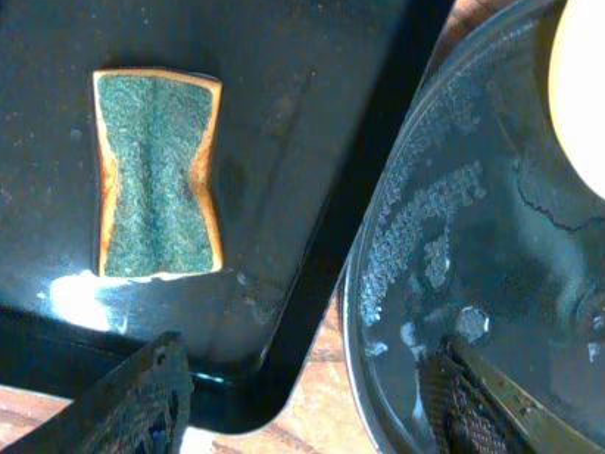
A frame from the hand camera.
Question: Give the straight-line distance between the sponge tray at (321, 99) and the tool tip.
1. 97 mm
2. 171 mm
Answer: 2. 171 mm

